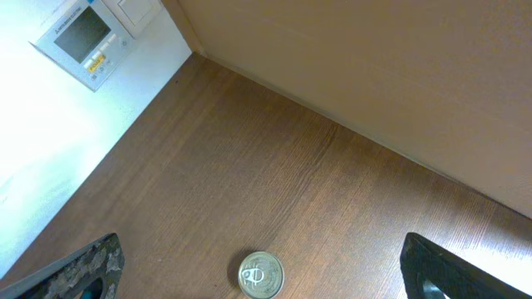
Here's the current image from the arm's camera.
Query: how far the metal can from gripper fingers
No need to be exact.
Result: ~15 inches
